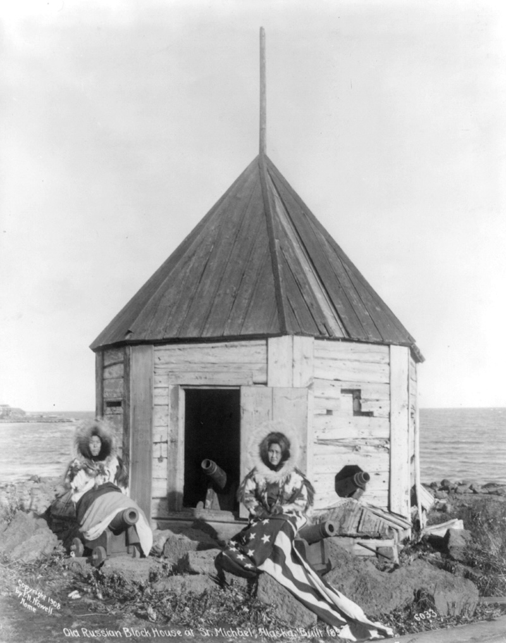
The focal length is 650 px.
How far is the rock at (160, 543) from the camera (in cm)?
875.8
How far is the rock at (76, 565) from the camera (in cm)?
789.1
